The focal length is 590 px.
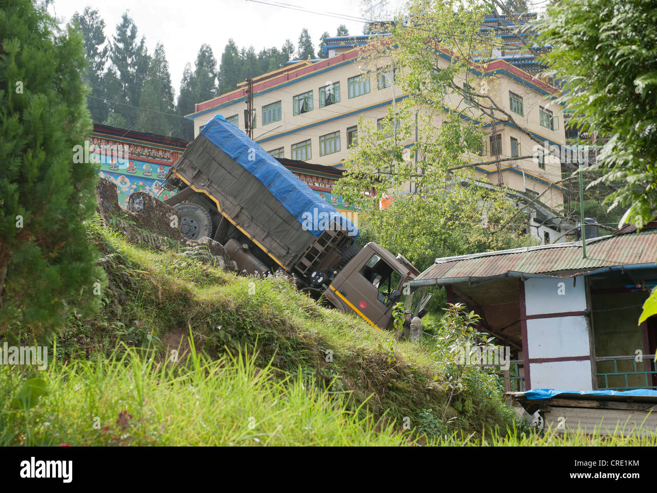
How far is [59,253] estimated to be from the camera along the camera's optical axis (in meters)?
4.01

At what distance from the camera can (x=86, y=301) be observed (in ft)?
13.7

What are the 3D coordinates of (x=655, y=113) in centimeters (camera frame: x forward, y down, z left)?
(345, -78, -191)

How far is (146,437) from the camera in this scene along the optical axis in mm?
3295

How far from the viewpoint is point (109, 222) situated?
383 inches

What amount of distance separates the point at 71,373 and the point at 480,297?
40.4 feet

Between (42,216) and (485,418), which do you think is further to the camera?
(485,418)

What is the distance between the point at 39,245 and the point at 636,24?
399cm

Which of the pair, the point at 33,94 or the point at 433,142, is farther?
the point at 433,142

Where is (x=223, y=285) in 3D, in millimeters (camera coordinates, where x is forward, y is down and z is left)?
(8847, 580, 1570)

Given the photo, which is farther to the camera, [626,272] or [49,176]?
[626,272]

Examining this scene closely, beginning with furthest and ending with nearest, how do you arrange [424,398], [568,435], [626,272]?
[626,272]
[424,398]
[568,435]

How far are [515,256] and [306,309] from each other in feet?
21.1

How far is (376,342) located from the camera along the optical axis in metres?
9.26

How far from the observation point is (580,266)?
12.2 meters

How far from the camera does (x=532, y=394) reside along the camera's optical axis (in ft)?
29.5

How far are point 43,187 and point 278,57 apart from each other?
2150 inches

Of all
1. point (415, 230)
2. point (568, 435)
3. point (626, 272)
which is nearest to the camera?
point (568, 435)

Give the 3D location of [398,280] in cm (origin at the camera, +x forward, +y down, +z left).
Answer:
(1521, 87, -180)

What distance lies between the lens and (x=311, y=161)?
126 ft

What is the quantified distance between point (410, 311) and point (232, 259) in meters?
4.66

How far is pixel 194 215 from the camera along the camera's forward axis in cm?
1543

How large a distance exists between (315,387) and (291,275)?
849cm
